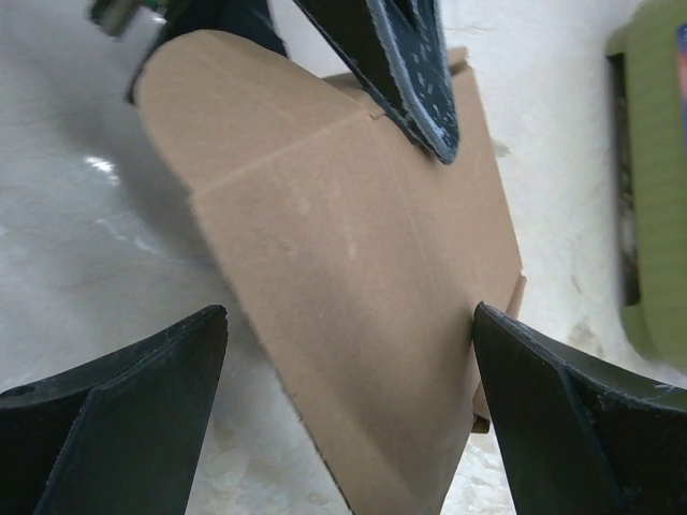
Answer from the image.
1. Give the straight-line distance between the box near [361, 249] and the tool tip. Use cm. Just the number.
5.1
